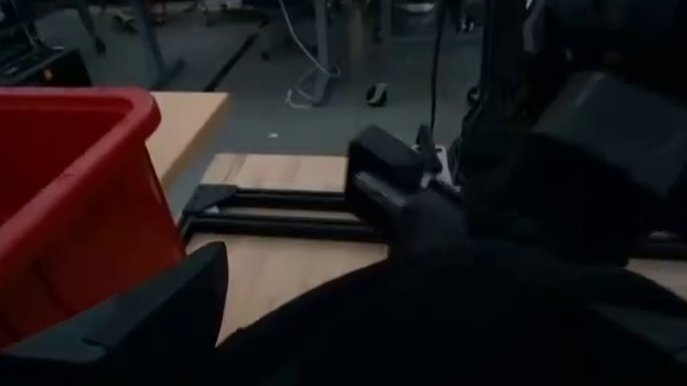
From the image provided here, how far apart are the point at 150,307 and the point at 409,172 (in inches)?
5.80

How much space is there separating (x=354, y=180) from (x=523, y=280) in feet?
0.450

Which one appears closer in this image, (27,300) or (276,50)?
(27,300)

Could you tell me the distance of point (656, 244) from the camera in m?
0.501

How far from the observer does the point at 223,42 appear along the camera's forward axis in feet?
11.440

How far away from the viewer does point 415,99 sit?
8.475 ft

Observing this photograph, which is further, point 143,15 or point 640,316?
point 143,15

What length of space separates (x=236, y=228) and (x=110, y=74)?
291.9cm

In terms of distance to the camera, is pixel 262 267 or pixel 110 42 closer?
pixel 262 267

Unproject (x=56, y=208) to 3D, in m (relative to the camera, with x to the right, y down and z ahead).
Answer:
(-0.161, 0.009, 0.237)

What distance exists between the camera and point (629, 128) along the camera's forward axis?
0.482 ft

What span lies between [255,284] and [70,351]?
457mm

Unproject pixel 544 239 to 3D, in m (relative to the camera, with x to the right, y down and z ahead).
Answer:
(0.081, 0.019, 0.179)

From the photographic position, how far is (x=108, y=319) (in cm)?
6.5

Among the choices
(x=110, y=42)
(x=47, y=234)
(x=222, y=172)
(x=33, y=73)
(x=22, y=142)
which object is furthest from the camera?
(x=110, y=42)

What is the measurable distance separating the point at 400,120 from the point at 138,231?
2.147 metres

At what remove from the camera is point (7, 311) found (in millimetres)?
219

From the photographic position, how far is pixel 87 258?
0.279m

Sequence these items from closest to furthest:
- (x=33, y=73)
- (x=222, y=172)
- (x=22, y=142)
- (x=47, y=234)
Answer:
(x=47, y=234) < (x=22, y=142) < (x=222, y=172) < (x=33, y=73)

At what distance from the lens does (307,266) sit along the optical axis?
0.518 m

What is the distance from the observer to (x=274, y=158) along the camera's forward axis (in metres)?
0.705

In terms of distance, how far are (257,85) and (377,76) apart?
783 millimetres

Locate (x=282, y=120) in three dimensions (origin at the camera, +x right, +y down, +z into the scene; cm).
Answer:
(-34.3, -40.5, 244.4)
